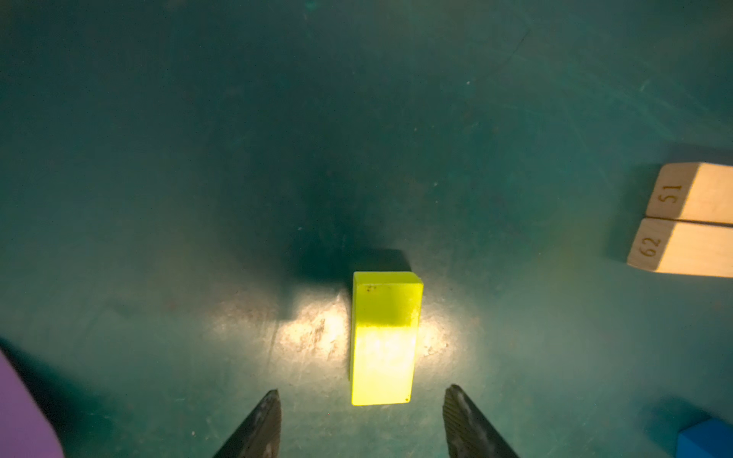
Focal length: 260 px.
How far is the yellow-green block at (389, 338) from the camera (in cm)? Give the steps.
Physical size ≈ 2.9 cm
Endpoints: (351, 337), (416, 340)
Size in pixels = √((416 − 351)² + (340 − 337)²) = 65 px
Depth = focal length × physical size ÷ size in pixels = 260 × 2.9 ÷ 65 = 11.6 cm
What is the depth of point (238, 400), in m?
0.130
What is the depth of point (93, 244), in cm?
10.2
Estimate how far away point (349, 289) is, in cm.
12.3
